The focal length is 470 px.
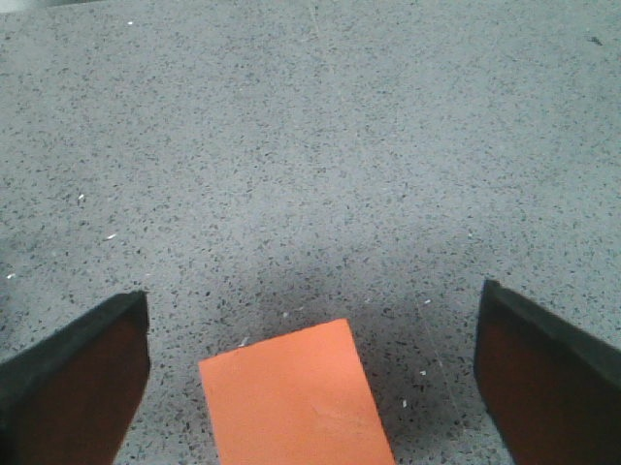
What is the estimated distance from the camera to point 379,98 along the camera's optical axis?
12.90 inches

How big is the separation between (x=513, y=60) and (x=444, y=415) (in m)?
0.256

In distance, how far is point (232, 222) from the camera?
0.275 m

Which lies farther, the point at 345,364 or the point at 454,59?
the point at 454,59

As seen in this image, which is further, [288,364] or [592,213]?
[592,213]

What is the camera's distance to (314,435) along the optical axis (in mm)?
168

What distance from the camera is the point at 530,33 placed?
368mm

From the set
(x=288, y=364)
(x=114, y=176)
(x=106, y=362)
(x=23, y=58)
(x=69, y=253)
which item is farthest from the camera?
(x=23, y=58)

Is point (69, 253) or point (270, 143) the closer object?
point (69, 253)

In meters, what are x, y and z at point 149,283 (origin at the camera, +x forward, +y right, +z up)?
(0.254, -0.086, -0.039)

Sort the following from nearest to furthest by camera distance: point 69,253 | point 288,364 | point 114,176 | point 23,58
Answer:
point 288,364
point 69,253
point 114,176
point 23,58

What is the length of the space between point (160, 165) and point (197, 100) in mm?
55

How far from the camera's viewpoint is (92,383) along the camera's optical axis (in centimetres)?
7.8

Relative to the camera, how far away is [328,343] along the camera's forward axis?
0.184m

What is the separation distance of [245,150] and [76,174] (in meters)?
0.101

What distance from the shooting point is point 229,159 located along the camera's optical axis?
29.6 cm

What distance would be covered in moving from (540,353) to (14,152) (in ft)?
1.009

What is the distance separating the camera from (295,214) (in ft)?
0.917

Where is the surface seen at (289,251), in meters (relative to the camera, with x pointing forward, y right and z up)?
(0.268, -0.012, -0.023)

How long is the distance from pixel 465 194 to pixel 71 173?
0.237m

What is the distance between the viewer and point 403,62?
13.59 inches

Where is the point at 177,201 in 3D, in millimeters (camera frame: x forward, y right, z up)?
(279, -79, 5)

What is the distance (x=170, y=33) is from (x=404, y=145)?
0.187m
